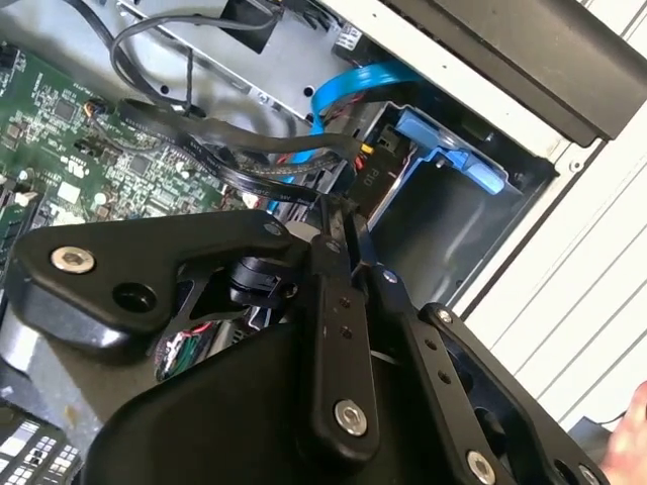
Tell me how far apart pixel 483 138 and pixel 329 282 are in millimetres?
93

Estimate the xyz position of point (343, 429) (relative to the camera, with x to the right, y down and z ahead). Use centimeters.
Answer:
(0.3, 3.0, 6.3)

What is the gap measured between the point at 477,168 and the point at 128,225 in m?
0.122

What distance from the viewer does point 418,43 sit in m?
0.130

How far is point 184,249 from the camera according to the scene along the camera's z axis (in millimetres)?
87

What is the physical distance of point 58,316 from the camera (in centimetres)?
6.5

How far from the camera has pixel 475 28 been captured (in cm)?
12.8

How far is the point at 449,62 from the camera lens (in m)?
0.132

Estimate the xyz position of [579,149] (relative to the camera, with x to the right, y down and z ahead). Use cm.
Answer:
(9.3, -3.3, 14.2)

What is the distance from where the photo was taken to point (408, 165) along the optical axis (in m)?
0.169

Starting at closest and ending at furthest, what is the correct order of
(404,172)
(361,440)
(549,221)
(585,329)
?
(361,440)
(404,172)
(549,221)
(585,329)

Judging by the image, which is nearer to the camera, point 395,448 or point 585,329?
point 395,448

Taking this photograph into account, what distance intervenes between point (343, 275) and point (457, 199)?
0.428ft

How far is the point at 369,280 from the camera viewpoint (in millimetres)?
124

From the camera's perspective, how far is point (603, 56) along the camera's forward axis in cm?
13.5

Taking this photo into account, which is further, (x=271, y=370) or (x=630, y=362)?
(x=630, y=362)

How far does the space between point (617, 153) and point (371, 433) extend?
1.121 feet

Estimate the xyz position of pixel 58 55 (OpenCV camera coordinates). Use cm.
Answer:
(-18.2, -12.8, 27.3)

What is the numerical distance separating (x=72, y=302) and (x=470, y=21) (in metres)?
0.135

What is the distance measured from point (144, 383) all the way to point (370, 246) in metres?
0.091

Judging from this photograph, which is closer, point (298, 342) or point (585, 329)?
point (298, 342)

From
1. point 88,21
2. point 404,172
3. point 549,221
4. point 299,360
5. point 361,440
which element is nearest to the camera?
point 361,440

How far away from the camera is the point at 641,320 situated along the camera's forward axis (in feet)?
1.177
